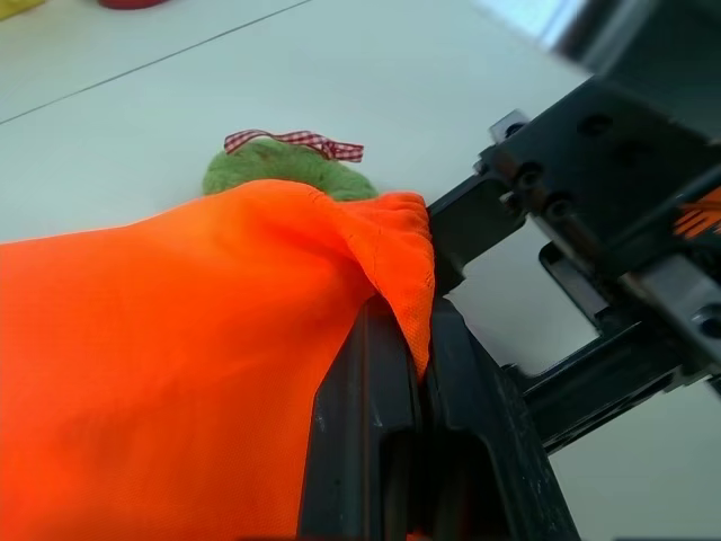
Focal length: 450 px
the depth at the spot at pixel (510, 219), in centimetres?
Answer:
12.0 centimetres.
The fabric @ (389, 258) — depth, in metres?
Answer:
0.085 metres.
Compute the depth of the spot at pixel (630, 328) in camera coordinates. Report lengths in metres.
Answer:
0.085 metres.
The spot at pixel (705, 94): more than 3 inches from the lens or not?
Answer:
No.
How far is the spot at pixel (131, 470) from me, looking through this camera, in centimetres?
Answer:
9.2 centimetres.
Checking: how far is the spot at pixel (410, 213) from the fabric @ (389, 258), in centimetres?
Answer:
2.2 centimetres.
